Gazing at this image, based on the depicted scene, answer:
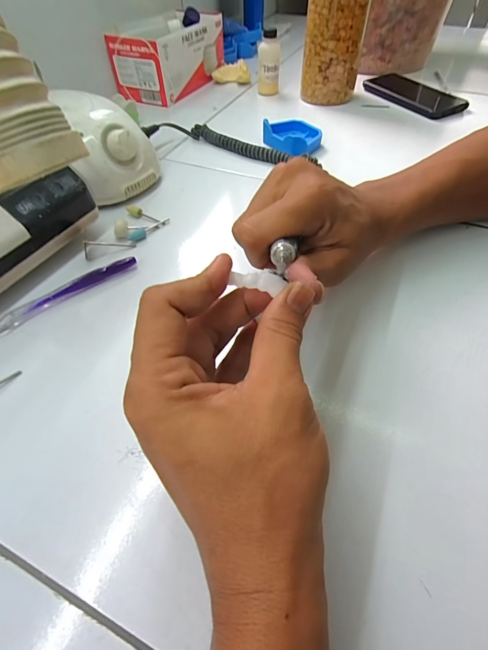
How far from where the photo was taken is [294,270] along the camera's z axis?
0.19m

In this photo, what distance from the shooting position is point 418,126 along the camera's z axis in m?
0.50

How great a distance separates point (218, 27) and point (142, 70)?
18.7 centimetres

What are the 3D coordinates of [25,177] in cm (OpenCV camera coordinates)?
(-12.3, -8.3, 18.5)

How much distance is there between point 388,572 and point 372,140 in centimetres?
55.9

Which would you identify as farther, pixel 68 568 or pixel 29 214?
pixel 29 214

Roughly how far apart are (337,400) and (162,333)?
14.3 cm

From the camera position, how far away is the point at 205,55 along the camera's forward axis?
0.59 m

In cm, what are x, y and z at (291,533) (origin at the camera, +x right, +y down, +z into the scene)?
(1.7, 7.5, 11.8)

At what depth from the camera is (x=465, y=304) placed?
275mm

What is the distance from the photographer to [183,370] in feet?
0.47

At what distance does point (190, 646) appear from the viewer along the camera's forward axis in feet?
0.49

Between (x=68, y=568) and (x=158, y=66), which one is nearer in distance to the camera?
(x=68, y=568)

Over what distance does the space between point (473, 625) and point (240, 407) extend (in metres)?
0.15

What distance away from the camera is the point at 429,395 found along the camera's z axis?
22.6 centimetres

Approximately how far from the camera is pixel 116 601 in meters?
0.16

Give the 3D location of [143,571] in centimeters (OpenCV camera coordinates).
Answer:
(-5.1, 12.6, 16.8)

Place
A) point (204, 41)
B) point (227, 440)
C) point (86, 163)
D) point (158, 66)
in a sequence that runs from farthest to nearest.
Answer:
point (204, 41), point (158, 66), point (86, 163), point (227, 440)

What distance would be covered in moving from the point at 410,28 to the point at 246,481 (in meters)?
0.78

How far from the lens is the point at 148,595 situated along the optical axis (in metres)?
0.16

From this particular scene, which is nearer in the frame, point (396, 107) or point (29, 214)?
point (29, 214)

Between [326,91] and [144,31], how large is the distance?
0.31 m

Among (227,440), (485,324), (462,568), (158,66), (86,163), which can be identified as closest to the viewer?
(227,440)
